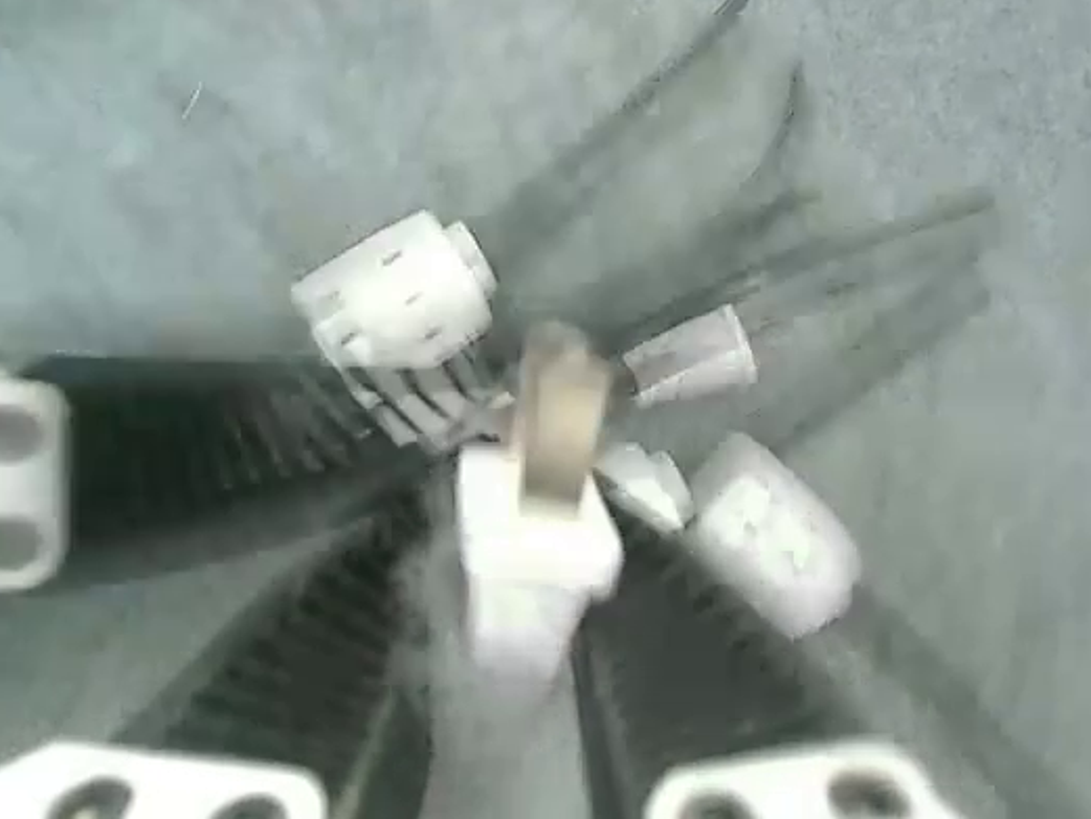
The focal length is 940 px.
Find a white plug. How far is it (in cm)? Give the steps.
Location: (403, 300)
Edges: (324, 350), (480, 253)
Span in pixels = sqrt((480 - 324)^2 + (350 - 253)^2) = 184 px
Real span: about 5.5 cm
Distance from the camera = focal length * real span / span in pixels = 940 * 5.5 / 184 = 28.1 cm
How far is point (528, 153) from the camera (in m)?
0.307
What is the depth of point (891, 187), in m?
0.334
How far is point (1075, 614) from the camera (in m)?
0.338
